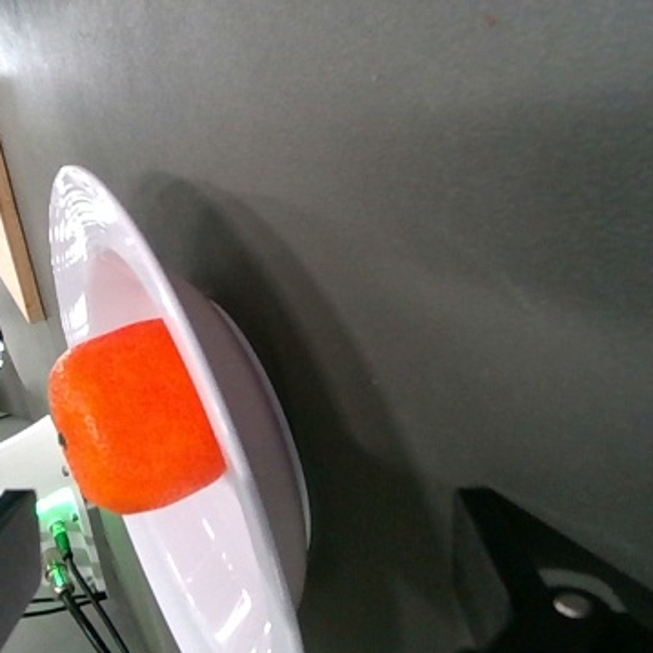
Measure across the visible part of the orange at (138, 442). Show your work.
Actual size ≈ 5.5 cm
Opposite edges: (96, 339), (163, 504)
Size in pixels = √((163 − 96)² + (504 − 339)²) = 178 px
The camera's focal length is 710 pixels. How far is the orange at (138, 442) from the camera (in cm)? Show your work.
Depth = focal length × actual size ÷ size in pixels = 710 × 5.5 ÷ 178 = 21.9 cm
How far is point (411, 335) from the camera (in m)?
0.15
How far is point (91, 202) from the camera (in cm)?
22.1
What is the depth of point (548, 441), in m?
0.12
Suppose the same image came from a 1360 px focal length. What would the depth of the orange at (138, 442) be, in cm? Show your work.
Depth = focal length × actual size ÷ size in pixels = 1360 × 5.5 ÷ 178 = 42.0 cm
